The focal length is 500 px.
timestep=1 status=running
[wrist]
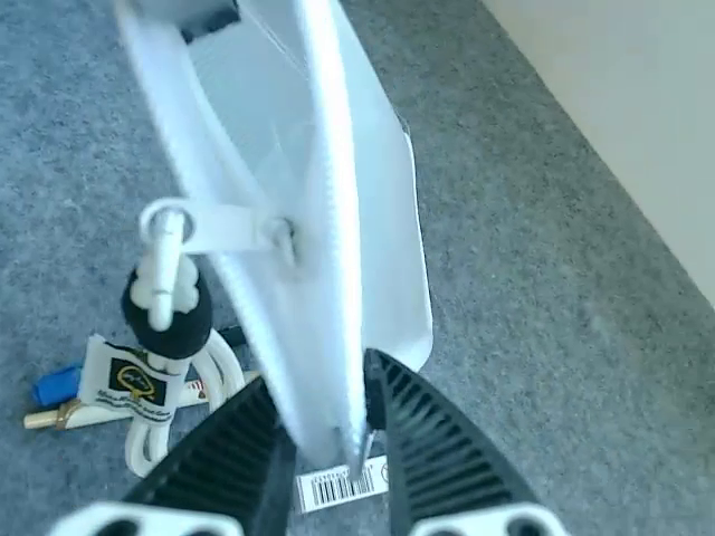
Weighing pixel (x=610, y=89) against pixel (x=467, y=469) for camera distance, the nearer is pixel (x=467, y=469).
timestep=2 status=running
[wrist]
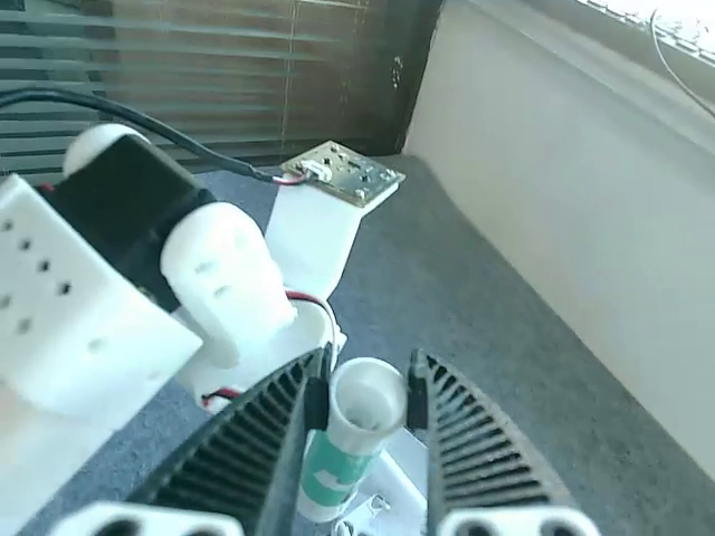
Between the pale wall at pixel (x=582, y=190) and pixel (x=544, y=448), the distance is 0.261 meters.
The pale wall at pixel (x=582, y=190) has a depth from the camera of 0.525 meters.
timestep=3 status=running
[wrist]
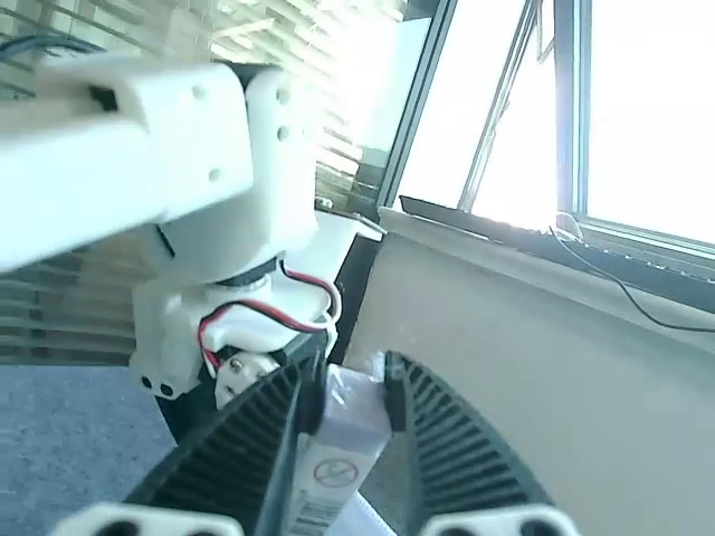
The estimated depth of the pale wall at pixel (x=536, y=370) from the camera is 0.553 meters.
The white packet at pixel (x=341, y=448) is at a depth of 0.124 meters.
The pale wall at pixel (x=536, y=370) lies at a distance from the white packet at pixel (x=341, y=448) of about 0.474 meters.
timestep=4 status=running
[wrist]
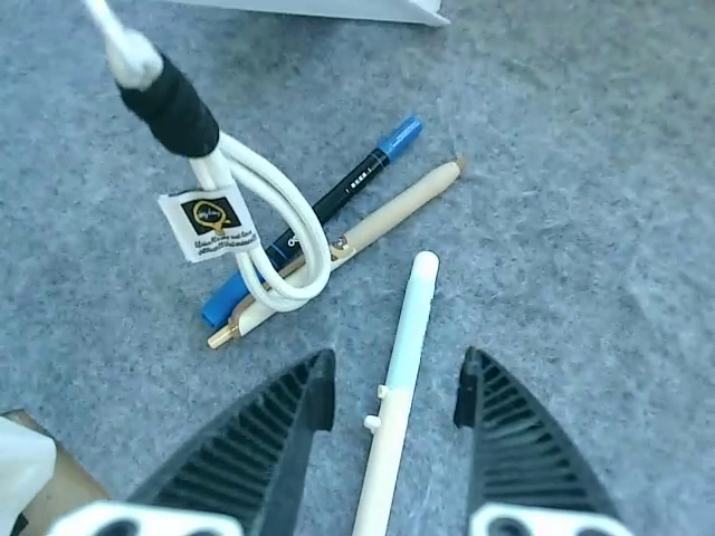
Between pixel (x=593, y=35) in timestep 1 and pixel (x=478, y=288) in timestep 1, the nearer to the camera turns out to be pixel (x=478, y=288) in timestep 1.
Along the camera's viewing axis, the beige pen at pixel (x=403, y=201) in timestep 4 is 0.231 meters out.
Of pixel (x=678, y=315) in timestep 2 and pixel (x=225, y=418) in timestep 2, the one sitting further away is pixel (x=678, y=315) in timestep 2.
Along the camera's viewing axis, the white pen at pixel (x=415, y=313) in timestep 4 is 0.210 meters out.
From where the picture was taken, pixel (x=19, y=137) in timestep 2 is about 0.625 meters away.
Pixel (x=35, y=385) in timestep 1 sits 0.206 meters from the camera.
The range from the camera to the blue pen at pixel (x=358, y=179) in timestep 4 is 0.240 meters.
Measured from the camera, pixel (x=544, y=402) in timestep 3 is 0.540 meters away.
